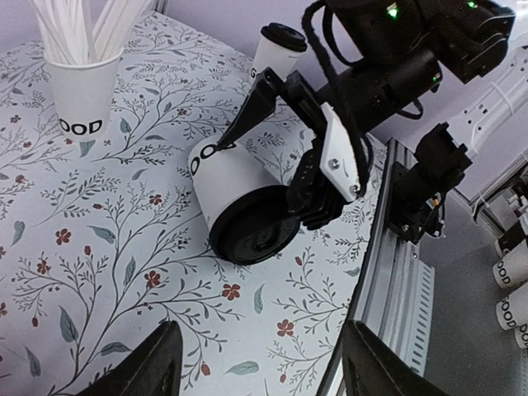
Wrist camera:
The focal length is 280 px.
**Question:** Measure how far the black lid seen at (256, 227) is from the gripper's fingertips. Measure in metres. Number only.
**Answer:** 0.123

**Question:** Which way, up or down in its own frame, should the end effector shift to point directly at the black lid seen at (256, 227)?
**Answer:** down

